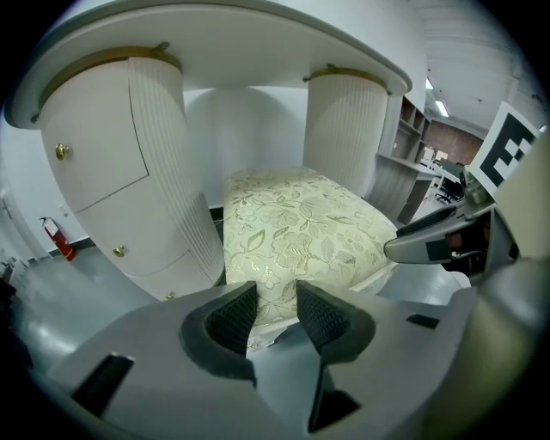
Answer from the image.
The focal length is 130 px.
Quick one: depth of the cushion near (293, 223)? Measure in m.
roughly 0.148 meters
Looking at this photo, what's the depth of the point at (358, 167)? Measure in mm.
roughly 374 millimeters
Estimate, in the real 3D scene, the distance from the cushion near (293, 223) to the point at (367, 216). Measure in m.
roughly 0.108 meters
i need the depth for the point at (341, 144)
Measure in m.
roughly 0.343 meters
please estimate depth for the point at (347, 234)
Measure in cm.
roughly 14.2 centimeters
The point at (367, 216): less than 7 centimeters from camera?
no
